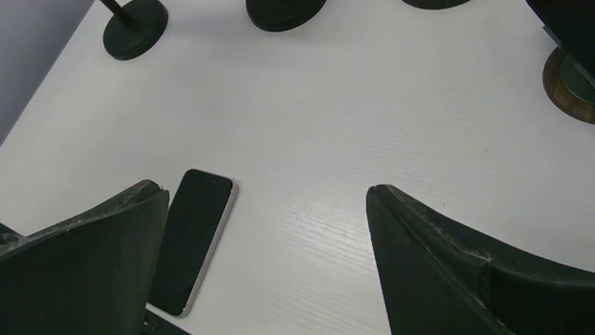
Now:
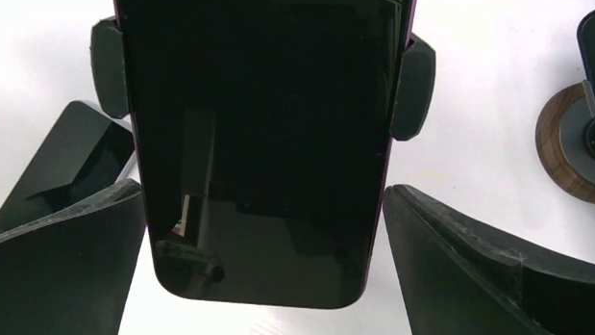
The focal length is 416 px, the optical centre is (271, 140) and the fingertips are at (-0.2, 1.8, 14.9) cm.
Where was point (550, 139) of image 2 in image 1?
[556, 86]
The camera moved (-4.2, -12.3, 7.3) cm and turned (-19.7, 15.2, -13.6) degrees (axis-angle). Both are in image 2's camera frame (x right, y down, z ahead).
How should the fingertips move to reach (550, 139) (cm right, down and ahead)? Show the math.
Same point in image 1: (556, 86)
Lens distortion: small
With the camera's turn undone = (556, 86) rotated by (19.7, -15.2, 13.6) degrees = (451, 2)
Disparity in y = 2 − 139 = -137 px
Pixels from centre = 2 − 140 = -138 px
Depth = (focal length × move down − pixels from centre × move ahead) / disparity = (416 × (-12.3) − (-138) × 7.3) / (-137) = (-5116.8 − (-1007.4)) / (-137) = -4109.4 / (-137) = 30.0 cm
Right of the camera ≈ 20.3 cm
Down from the camera ≈ -0.1 cm
From the fingertips = (right, down, depth) − fingertips = (20.3, -0.1, 30.0) − (-0.2, 1.8, 14.9) = (20.5, -1.9, 15.1) cm
Would closing now pinch that exact spot? no
